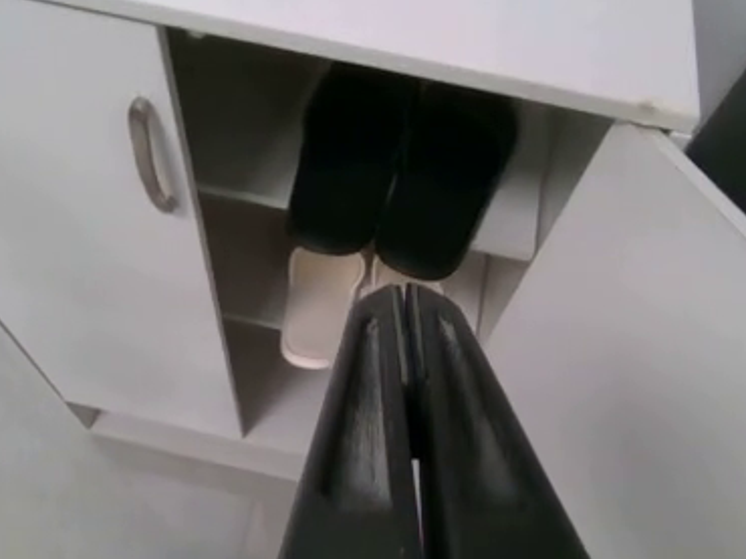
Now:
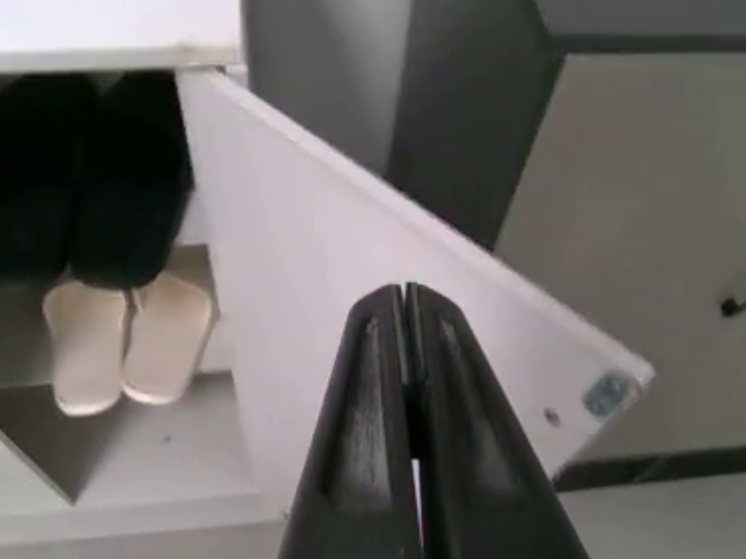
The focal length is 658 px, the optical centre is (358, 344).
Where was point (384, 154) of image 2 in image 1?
hidden
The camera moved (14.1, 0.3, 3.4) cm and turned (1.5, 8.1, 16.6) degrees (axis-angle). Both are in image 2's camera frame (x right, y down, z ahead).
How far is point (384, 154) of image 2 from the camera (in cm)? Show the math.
In image 1: hidden, so can't triangulate
Depth by eye ~ 84.4 cm
